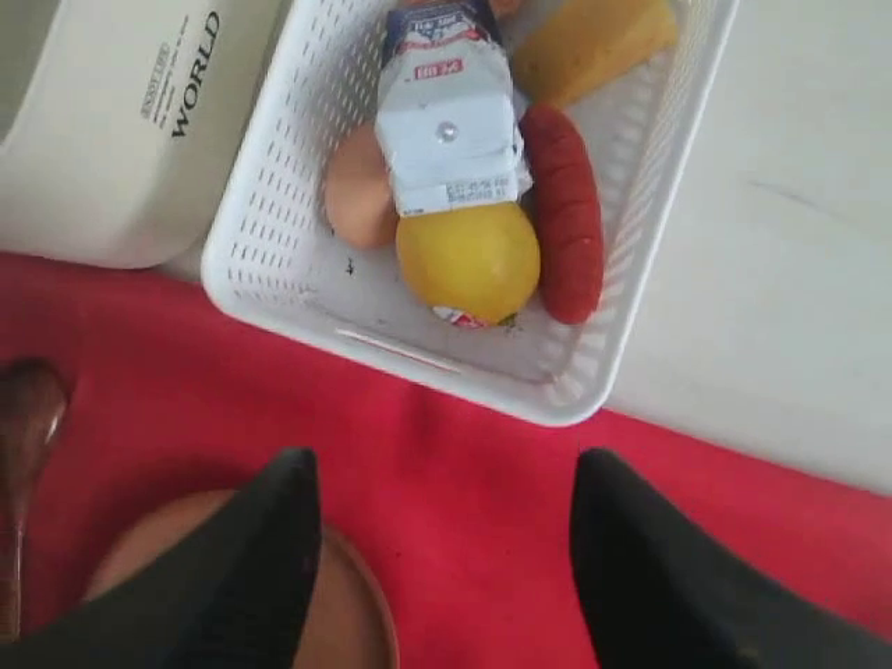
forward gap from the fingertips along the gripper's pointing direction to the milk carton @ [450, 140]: 13.2 cm.
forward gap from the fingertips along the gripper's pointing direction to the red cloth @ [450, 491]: 15.4 cm.
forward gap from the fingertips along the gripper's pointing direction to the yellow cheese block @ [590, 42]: 20.2 cm.
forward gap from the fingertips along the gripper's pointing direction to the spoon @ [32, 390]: 19.6 cm.
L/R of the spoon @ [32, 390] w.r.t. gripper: Left.
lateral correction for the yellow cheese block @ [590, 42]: Right.
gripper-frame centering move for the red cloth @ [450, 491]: Right: 0.4 cm, down: 10.8 cm.
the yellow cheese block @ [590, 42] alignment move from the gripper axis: Right: 6.1 cm, up: 7.6 cm.
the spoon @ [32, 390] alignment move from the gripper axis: Left: 19.4 cm, down: 7.8 cm.
